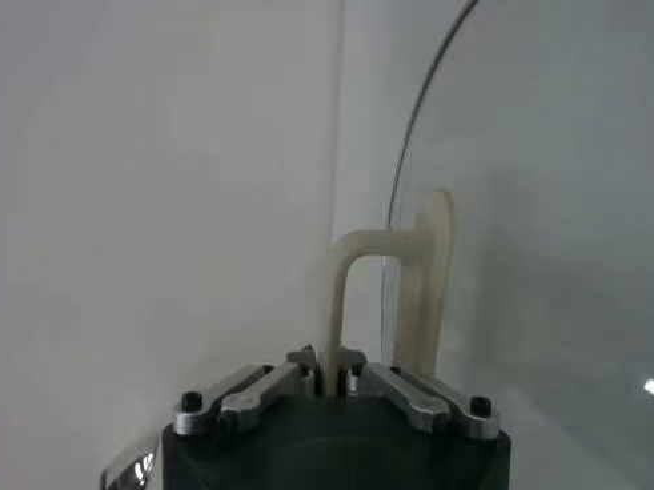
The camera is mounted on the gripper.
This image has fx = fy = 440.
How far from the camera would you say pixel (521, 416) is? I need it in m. 0.193 meters
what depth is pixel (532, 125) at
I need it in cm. 18.3 centimeters
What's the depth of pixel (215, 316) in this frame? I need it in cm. 56.9 centimeters
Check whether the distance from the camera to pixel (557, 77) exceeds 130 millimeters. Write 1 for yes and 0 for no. 1
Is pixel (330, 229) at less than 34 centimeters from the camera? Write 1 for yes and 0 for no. 0
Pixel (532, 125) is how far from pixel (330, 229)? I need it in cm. 38.2 centimeters
